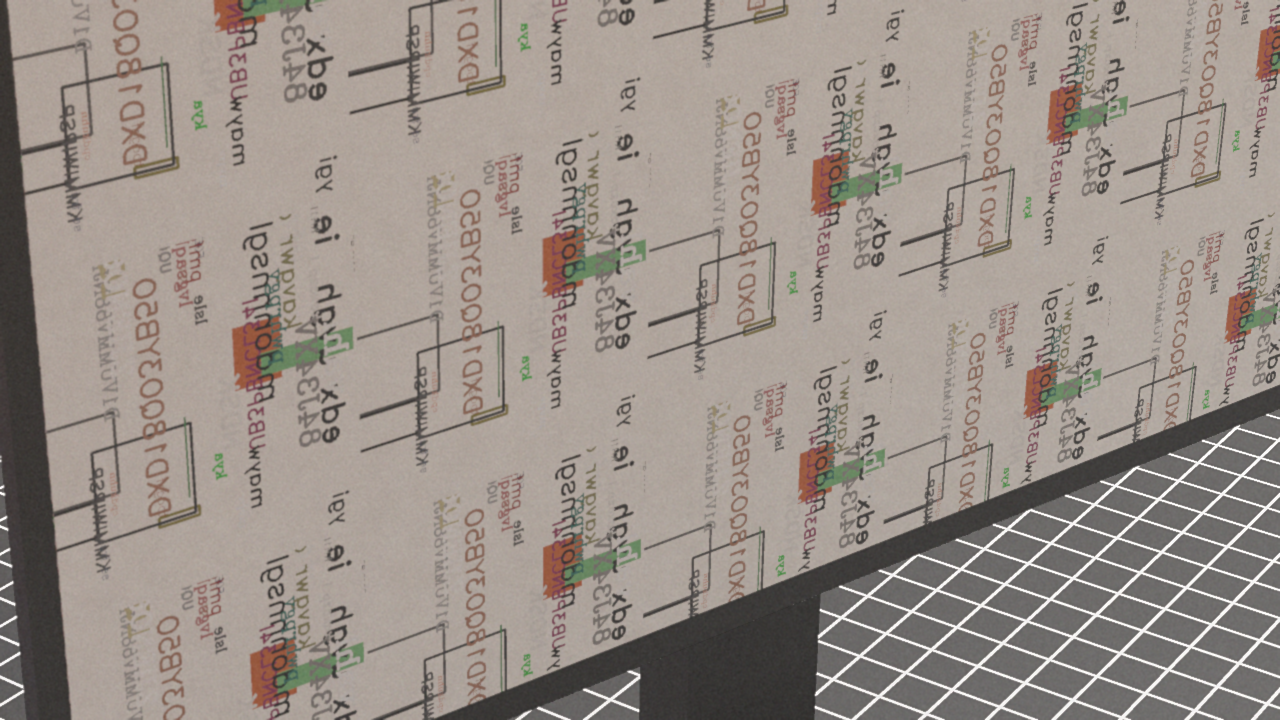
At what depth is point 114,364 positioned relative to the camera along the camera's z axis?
70.6cm

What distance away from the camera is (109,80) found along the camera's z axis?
0.68m

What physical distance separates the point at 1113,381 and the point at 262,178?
1.184 feet

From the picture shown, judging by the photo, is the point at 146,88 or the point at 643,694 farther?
the point at 643,694

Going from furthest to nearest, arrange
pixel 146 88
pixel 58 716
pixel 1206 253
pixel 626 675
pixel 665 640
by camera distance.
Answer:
1. pixel 626 675
2. pixel 1206 253
3. pixel 665 640
4. pixel 58 716
5. pixel 146 88

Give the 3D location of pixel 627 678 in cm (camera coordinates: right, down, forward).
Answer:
(-0.5, 12.6, 111.4)

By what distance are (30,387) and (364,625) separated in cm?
13.8

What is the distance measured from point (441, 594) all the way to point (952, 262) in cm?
20.1

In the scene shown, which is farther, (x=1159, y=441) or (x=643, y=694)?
(x=1159, y=441)

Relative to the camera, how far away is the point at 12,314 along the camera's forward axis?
2.242 feet

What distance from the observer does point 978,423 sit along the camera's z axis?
3.035ft

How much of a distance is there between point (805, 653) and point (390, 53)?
0.967ft

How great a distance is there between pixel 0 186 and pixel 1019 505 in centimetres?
41.1

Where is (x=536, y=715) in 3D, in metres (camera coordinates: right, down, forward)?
(-0.040, 0.137, 1.089)

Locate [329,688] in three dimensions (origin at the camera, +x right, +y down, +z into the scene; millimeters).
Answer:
(-87, 92, 791)

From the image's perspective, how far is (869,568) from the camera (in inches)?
36.16

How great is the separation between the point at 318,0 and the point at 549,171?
0.10m

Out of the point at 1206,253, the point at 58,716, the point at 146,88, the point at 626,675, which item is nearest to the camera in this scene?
the point at 146,88

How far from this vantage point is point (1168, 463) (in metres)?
1.28

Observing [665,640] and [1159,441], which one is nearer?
[665,640]

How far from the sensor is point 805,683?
0.94m

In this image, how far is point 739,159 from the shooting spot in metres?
0.81

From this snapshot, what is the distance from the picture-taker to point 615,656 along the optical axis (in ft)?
2.82
